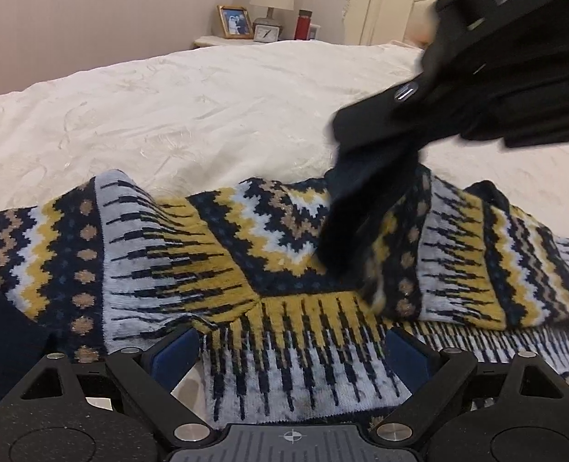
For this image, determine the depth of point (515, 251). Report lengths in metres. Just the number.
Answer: 0.261
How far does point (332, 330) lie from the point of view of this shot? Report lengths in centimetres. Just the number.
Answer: 17.6
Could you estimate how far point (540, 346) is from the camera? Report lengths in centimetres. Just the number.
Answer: 18.5
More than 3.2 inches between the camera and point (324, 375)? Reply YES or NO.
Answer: YES
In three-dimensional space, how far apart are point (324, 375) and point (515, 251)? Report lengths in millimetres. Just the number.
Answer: 229
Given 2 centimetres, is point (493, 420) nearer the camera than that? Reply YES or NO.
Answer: NO
